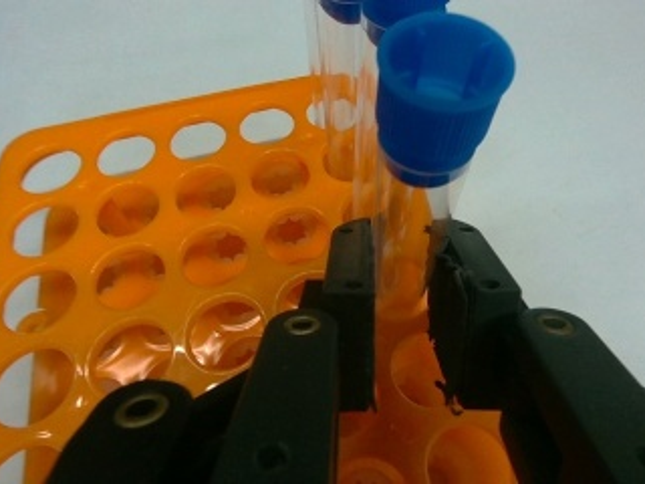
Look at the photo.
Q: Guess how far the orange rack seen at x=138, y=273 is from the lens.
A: 12.7 cm
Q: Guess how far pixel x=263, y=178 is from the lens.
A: 13.9 cm
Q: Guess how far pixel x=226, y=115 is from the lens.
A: 15.0 cm
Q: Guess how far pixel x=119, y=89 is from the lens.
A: 23.3 cm
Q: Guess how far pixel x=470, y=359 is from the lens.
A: 7.2 cm
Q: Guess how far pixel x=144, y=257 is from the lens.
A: 12.7 cm
